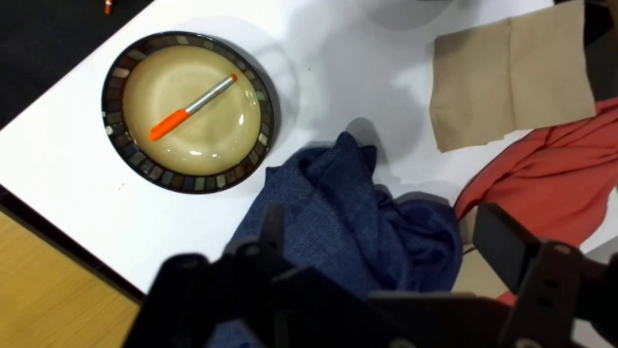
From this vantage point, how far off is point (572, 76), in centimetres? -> 52.6 centimetres
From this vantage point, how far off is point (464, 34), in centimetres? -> 48.7 centimetres
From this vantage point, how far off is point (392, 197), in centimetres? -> 58.1 centimetres
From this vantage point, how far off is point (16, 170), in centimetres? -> 47.6 centimetres
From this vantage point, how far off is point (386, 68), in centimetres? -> 49.3 centimetres
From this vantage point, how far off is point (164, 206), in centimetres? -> 53.1 centimetres
